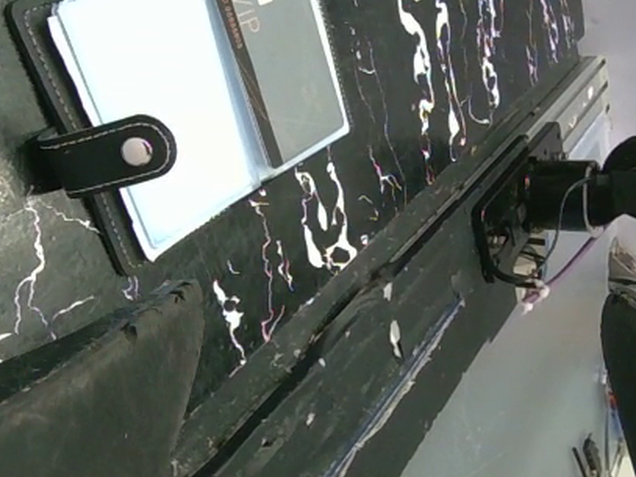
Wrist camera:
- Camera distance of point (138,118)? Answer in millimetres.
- Approximately 222 millimetres
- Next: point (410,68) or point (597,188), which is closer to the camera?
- Point (410,68)
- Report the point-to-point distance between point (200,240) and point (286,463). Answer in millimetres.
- Approximately 134 millimetres
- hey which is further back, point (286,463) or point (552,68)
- Point (552,68)
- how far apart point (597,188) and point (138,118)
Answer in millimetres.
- Approximately 409 millimetres
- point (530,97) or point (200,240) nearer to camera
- Point (200,240)
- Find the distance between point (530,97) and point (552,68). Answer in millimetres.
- Approximately 70 millimetres
